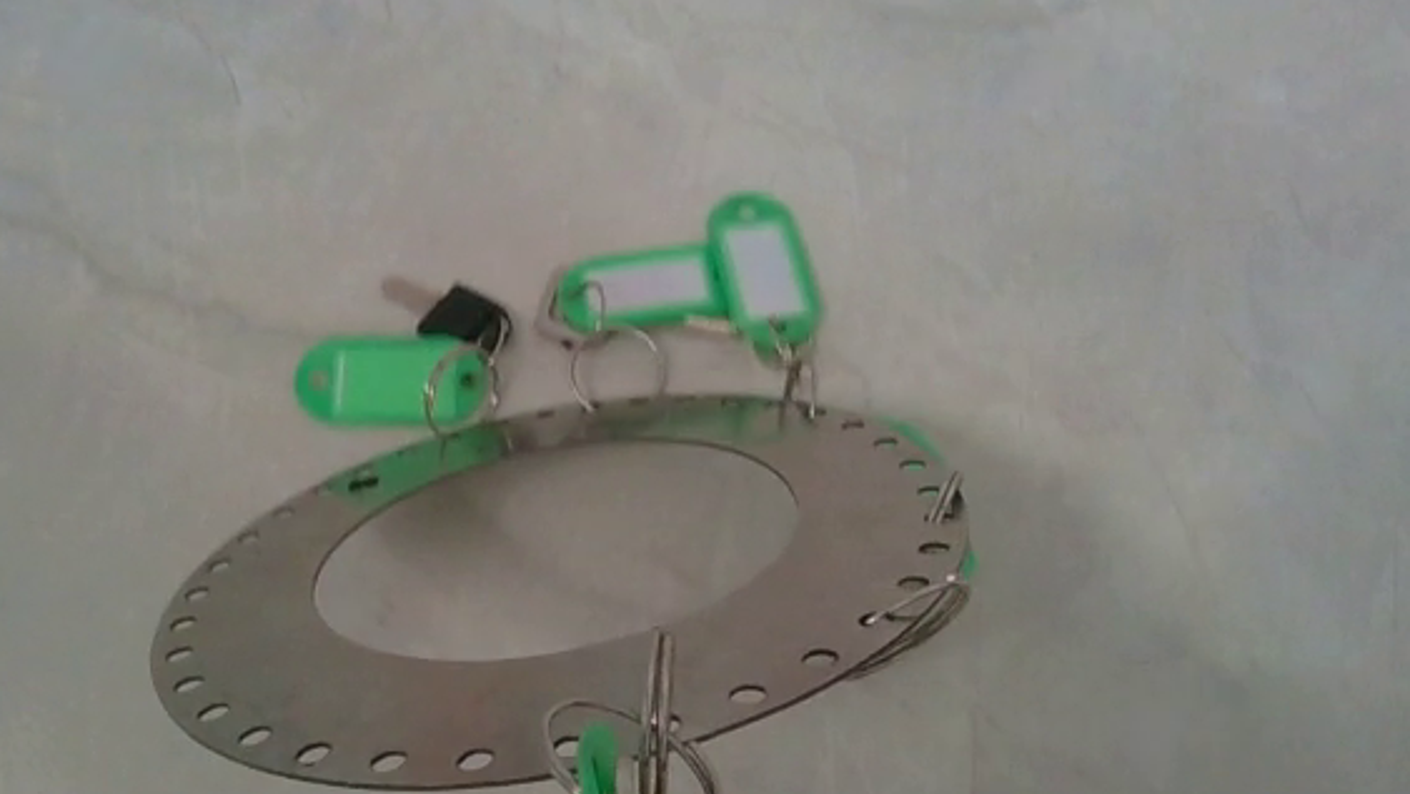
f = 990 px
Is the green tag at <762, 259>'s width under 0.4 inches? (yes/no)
no
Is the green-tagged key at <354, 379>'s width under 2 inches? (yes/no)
yes
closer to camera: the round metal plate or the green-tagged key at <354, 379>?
The nearer one is the round metal plate.
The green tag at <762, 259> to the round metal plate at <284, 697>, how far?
About 6.2 inches.
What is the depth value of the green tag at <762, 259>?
Depth: 9.8 inches.
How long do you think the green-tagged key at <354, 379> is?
That's around 2.0 inches.
